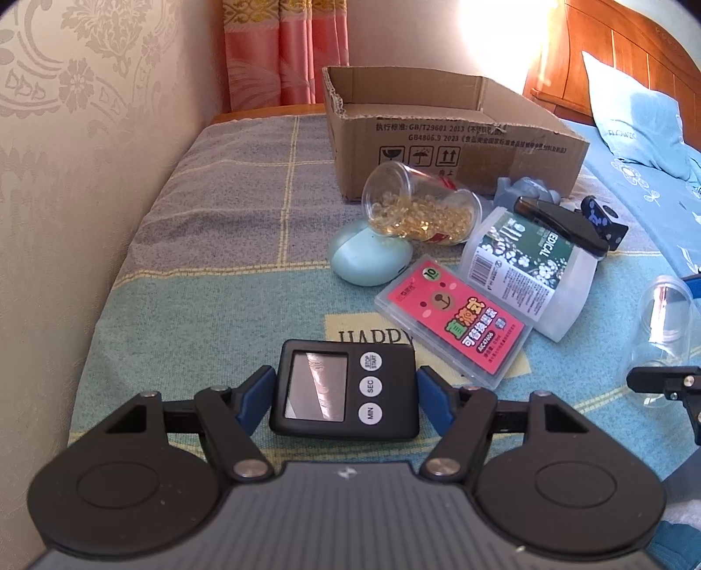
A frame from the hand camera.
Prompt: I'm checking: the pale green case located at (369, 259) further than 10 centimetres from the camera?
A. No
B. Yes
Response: B. Yes

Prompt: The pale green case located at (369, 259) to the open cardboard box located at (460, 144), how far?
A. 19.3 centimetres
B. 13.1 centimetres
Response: B. 13.1 centimetres

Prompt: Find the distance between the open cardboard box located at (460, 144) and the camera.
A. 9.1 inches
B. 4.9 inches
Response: A. 9.1 inches

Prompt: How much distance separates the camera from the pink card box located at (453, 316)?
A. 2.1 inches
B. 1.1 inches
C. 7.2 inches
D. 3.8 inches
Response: C. 7.2 inches

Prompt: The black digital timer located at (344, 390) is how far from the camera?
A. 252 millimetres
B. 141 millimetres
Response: B. 141 millimetres

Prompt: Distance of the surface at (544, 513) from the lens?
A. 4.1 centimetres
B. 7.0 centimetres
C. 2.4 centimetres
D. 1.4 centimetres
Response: A. 4.1 centimetres

